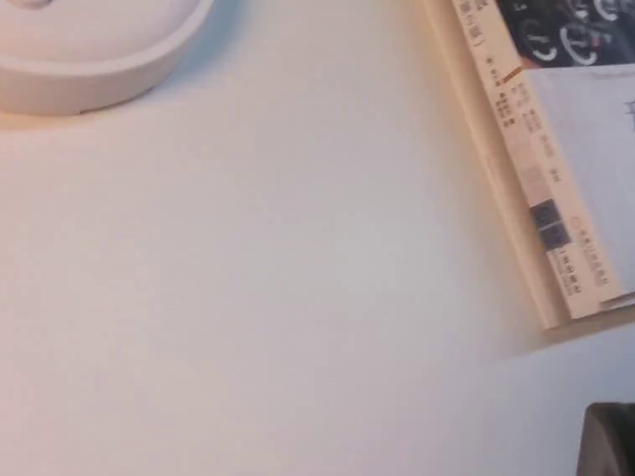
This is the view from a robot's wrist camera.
Input: I'd like the distance from the camera to the surface at column 266, row 414. Round it. Say it as you would aloud.
Output: twenty-seven centimetres
Input: From the camera, how far is the surface at column 330, row 293? Round it. Say it as you would aloud.
Output: thirty-one centimetres
Input: Compared with the surface at column 399, row 377, is the surface at column 448, row 114 closer to the camera? Reply YES or NO.
Output: NO
Input: Depth to the surface at column 403, row 51, please. Round it. Say it as you would aloud.
Output: thirty-eight centimetres
